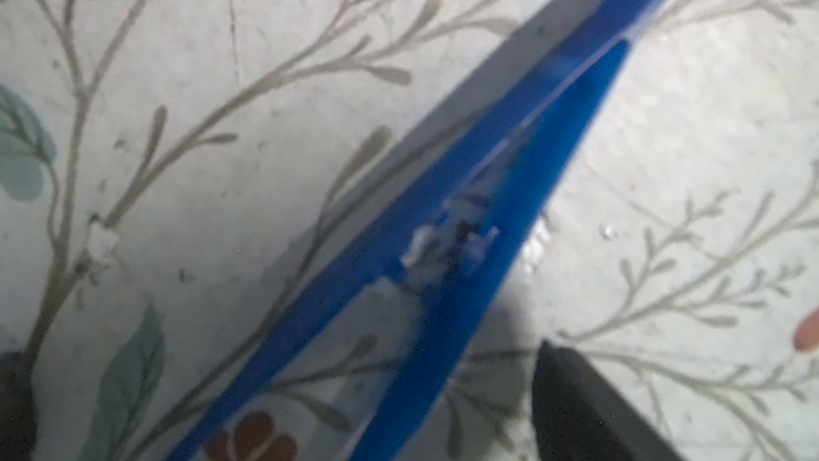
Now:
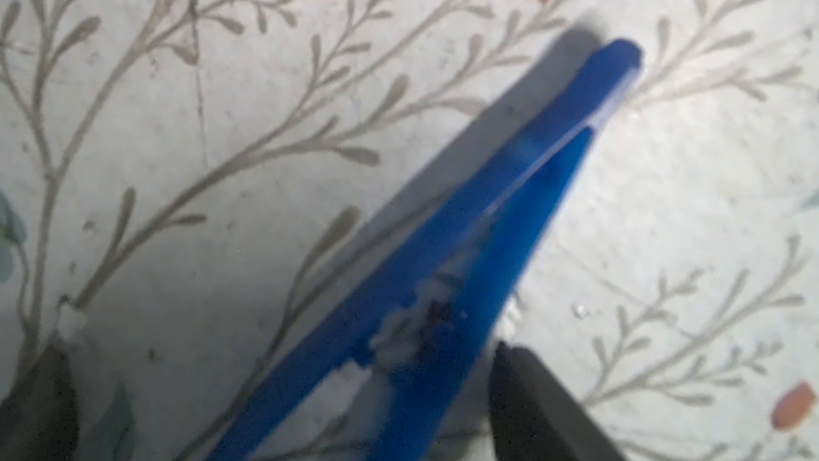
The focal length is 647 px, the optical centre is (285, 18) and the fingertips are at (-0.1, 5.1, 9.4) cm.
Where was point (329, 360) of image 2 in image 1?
[358, 281]
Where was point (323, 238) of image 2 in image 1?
[354, 158]
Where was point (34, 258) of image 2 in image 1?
[65, 177]
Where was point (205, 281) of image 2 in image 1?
[235, 201]
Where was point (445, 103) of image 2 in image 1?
[477, 23]
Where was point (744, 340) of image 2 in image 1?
[768, 262]
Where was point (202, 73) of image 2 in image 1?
out of view
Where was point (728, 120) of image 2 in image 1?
[756, 43]
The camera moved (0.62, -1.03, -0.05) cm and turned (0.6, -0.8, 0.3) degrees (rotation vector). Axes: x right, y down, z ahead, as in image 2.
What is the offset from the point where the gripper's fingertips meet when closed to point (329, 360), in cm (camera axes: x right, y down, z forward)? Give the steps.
Match in image 1: (358, 281)
Lens distortion: small
With the camera's turn undone = (358, 281) rotated by (-0.6, 0.8, -0.3) degrees = (369, 289)
Disparity in y = 289 − 360 = -71 px
Pixels from centre = 289 − 18 = 271 px
Depth = (focal length × move down − pixels from centre × move ahead) ÷ disparity = (647 × (-1.03) − 271 × (-0.05)) ÷ (-71) = (-666.41 − (-13.55)) ÷ (-71) = -652.86 ÷ (-71) = 9.2 cm
Right of the camera ≈ 0.6 cm
Down from the camera ≈ 4.5 cm
Offset = (right, down, depth) − fingertips = (0.6, 4.5, 9.2) − (-0.1, 5.1, 9.4) = (0.7, -0.6, -0.2) cm
Between the fingers? yes
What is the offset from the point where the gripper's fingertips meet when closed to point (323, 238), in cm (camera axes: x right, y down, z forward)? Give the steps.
Match in image 1: (354, 158)
Lens distortion: small
With the camera's turn undone = (354, 158) rotated by (-0.6, 0.8, -0.3) degrees = (364, 165)
Disparity in y = 165 − 238 = -73 px
Pixels from centre = 165 − 18 = 147 px
Depth = (focal length × move down − pixels from centre × move ahead) ÷ disparity = (647 × (-1.03) − 147 × (-0.05)) ÷ (-73) = (-666.41 − (-7.35)) ÷ (-73) = -659.06 ÷ (-73) = 9.0 cm
Right of the camera ≈ 0.5 cm
Down from the camera ≈ 2.9 cm
Offset = (right, down, depth) − fingertips = (0.5, 2.9, 9.0) − (-0.1, 5.1, 9.4) = (0.6, -2.2, -0.4) cm
Between the fingers? no
